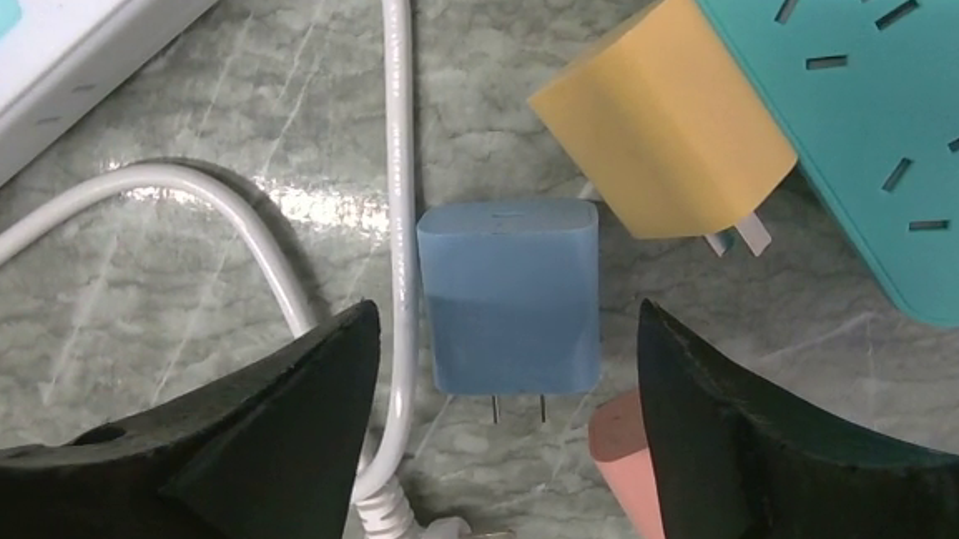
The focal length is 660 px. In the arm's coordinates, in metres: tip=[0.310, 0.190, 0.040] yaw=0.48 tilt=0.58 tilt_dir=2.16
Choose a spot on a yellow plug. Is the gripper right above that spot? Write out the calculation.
Yellow plug: at (660, 118)
Where the gripper would land: (505, 316)
Error right in the picture ≈ 0.031 m
Error up in the picture ≈ 0.047 m
Picture right, in the arm's axes = (cos(yaw), sin(yaw)) = (cos(0.48), sin(0.48)) = (0.887, 0.462)
Picture up, in the arm's axes = (-sin(yaw), cos(yaw)) = (-0.462, 0.887)
Move = error right × picture right + error up × picture up = 0.031 × (0.887, 0.462) + 0.047 × (-0.462, 0.887) = (0.006, 0.056) m
Target = tip + move = (0.310, 0.190) + (0.006, 0.056) = (0.316, 0.246) m
Distance to move = √(0.006² + 0.056²) = 0.056 m
Lined up (within 0.02 m)? 0.056 ≥ 0.02, so no
